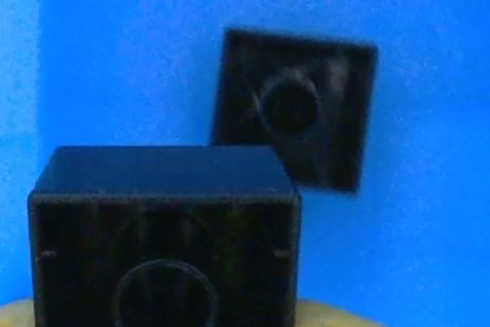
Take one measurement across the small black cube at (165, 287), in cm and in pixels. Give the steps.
True size: about 3.1 cm
Endpoints: (34, 287), (294, 287)
Size in the image = 294 - 34 = 260 px
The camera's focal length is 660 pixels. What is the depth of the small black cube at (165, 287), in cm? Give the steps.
Distance from the camera = focal length * true size / size in the image = 660 * 3.1 / 260 = 7.9 cm
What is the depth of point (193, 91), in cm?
16.2
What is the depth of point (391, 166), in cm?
15.5
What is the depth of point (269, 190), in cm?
7.7
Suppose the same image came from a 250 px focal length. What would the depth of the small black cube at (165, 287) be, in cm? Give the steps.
Distance from the camera = focal length * true size / size in the image = 250 * 3.1 / 260 = 3.0 cm
